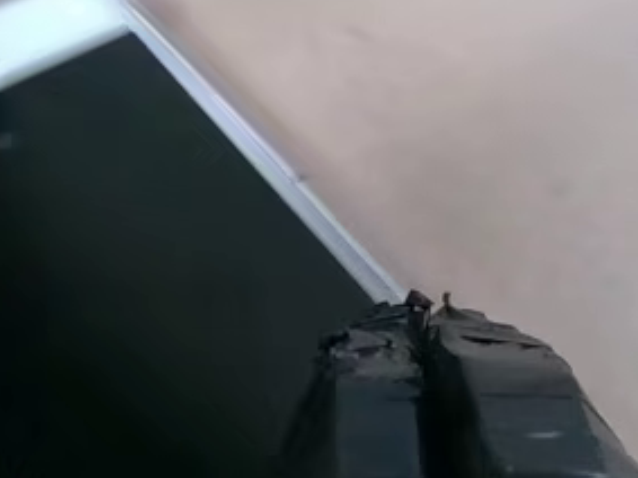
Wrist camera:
Ranking the point at <445, 37> and the point at <280, 204> by depth, the farther comes out as the point at <445, 37>.
In this image, the depth of the point at <452, 91> is roughly 15.1 cm.
The distance from the camera to the point at <384, 341> is 8.3 cm.
The camera depth at the point at <165, 73> is 14.8 cm.
In this image, the depth of the point at <395, 434> is roughly 6.6 cm.
Measured in 3D, the distance from the point at <528, 80> to the point at <165, 73> is 6.1 cm.
The point at <528, 80> lies at roughly 15.1 cm from the camera.
